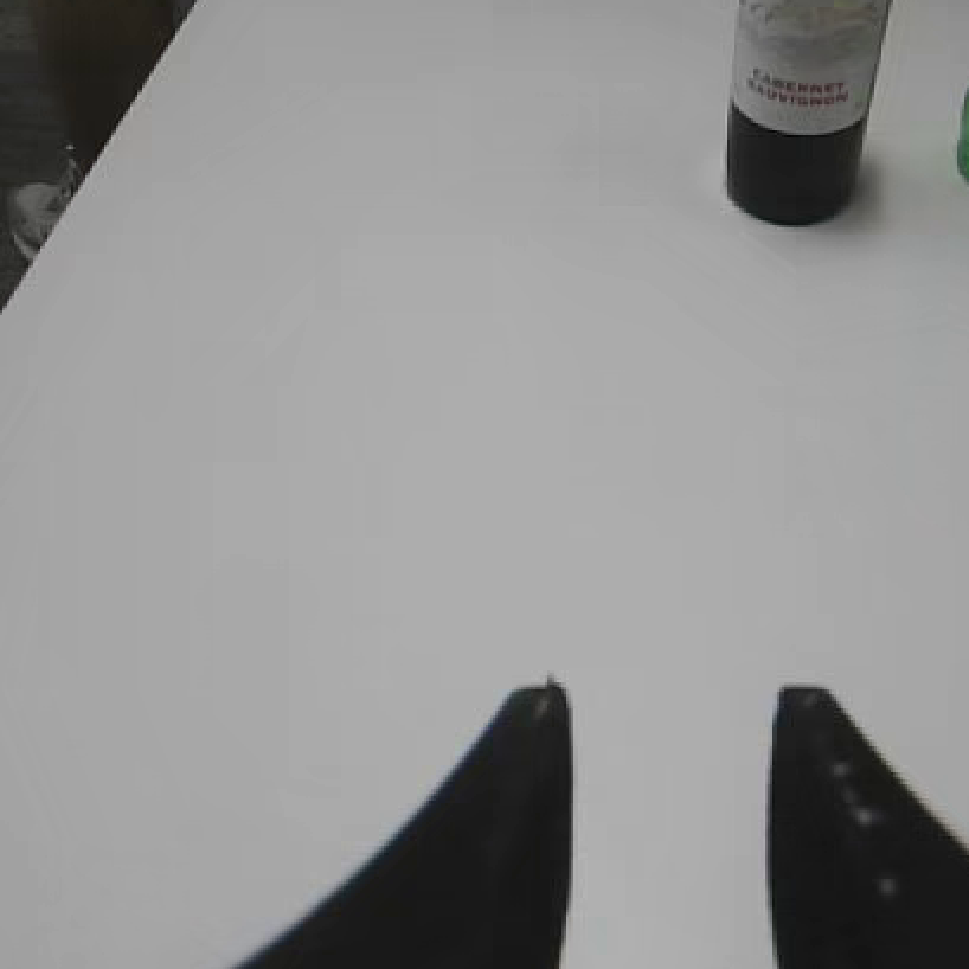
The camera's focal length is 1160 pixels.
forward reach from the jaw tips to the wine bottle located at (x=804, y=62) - 0.394 meters
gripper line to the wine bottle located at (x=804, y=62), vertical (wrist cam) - 0.061 meters up
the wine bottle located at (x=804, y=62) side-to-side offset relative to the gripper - 0.057 meters to the right
